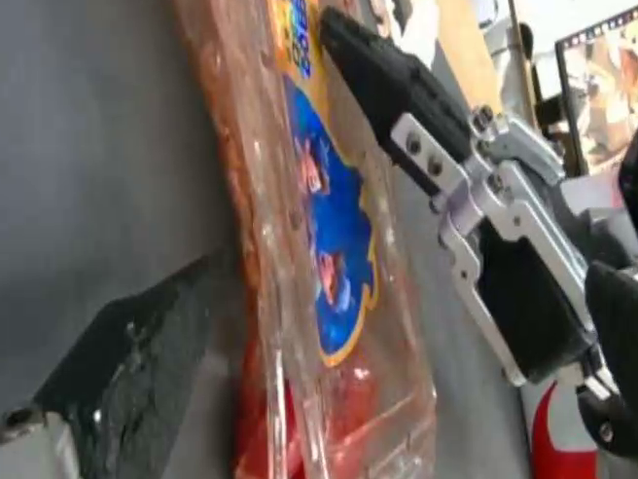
Question: the depth at the spot at pixel (141,365) (meters)?
Answer: 0.089 m

Question: What's the straight distance from the spot at pixel (141,365) over to the spot at pixel (256,474) (meters)?
Answer: 0.051 m

Question: Estimate depth: the spot at pixel (256,474). Measure in meters.
Answer: 0.128 m

Question: In this picture, how far from the camera is the spot at pixel (25,466) (meters)?
Answer: 0.069 m

Question: Measure the straight-line distance from the spot at pixel (611,70) to the spot at pixel (584,77). Measure in meters.
Answer: 0.074 m

Question: Say the depth of the spot at pixel (124,337). Measure in meters.
Answer: 0.091 m

